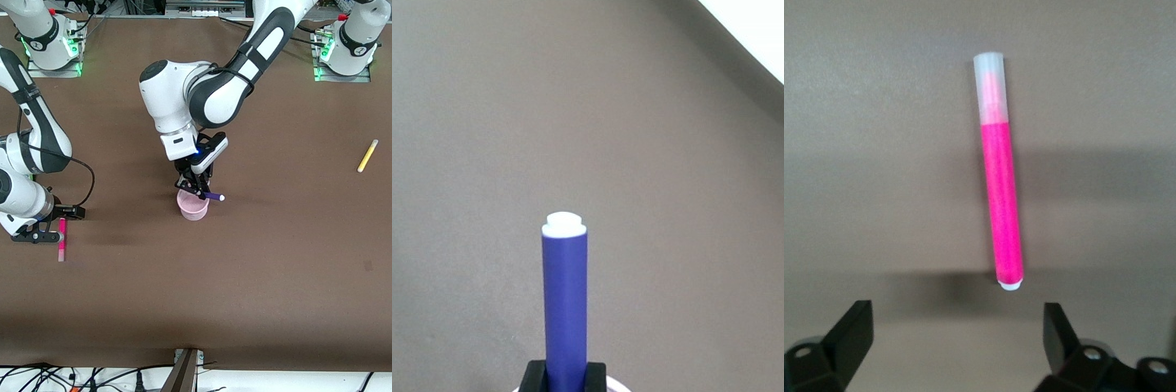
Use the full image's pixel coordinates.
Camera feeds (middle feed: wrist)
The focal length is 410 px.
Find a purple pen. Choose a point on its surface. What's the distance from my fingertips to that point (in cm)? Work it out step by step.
Where the fingertips would meet: at (565, 387), depth: about 16.4 cm
Purple pen: at (566, 324), depth: about 14.1 cm
Ahead = object depth - fingertip depth = 14.1 - 16.4 = -2.3 cm
Right of the fingertips: about 0.2 cm
Down from the fingertips: about -3.1 cm
Straight-line distance = sqrt(ahead^2 + right^2 + down^2) = sqrt((-2.3)^2 + 0.2^2 + (-3.1)^2) = 3.9 cm
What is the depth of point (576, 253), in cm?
13.5
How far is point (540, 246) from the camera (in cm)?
33.1
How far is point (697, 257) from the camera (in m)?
0.357
